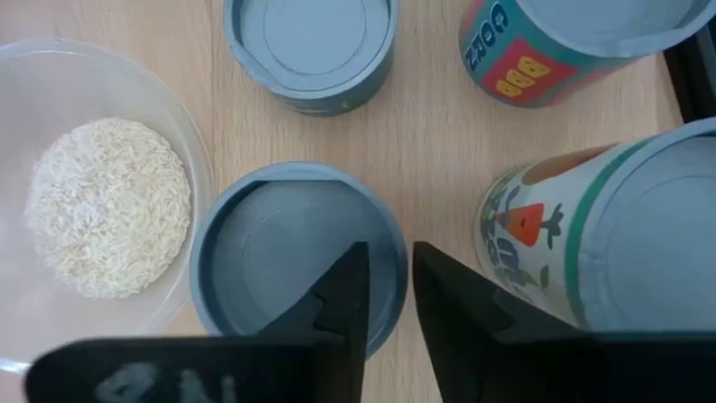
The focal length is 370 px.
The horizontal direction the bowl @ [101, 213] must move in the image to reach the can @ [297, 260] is right.
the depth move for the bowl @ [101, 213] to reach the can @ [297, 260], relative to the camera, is closer
